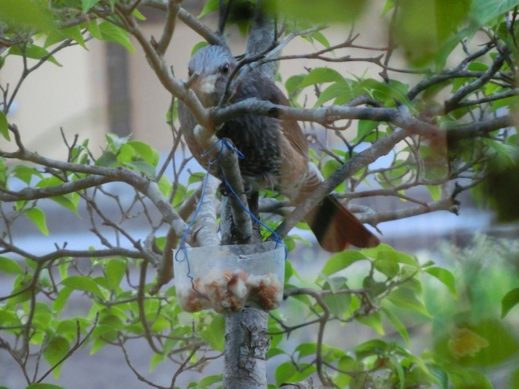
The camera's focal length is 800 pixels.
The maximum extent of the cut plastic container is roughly 8.8 centimeters.
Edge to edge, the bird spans 9.5 centimeters.
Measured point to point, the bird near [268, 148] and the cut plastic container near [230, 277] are 21.4 centimeters apart.
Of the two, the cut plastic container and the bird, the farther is the bird.
